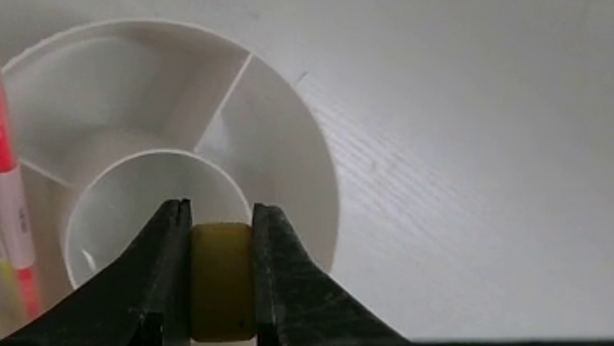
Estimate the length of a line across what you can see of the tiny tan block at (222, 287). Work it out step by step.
True size ~ 2.2 cm
Edge pixels: (222, 223), (222, 341)
Size in the image = 341 - 223 = 118 px
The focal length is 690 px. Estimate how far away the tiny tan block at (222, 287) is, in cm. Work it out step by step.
Depth = focal length * true size / size in the image = 690 * 2.2 / 118 = 12.9 cm
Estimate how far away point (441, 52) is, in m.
0.38
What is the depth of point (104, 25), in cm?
23.9
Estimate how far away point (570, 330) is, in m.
0.43
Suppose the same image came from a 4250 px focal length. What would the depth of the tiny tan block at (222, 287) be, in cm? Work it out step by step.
Depth = focal length * true size / size in the image = 4250 * 2.2 / 118 = 79.2 cm
